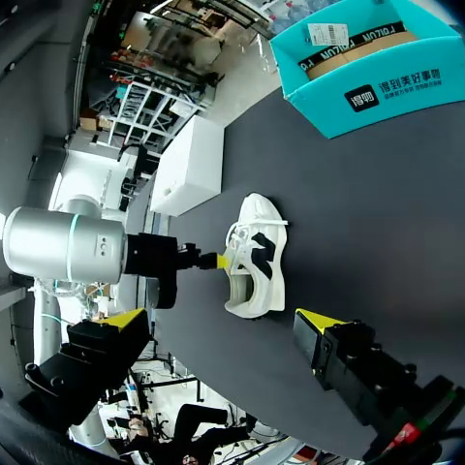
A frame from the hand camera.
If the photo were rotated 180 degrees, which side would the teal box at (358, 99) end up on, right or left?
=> left
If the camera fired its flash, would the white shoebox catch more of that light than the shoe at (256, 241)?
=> no
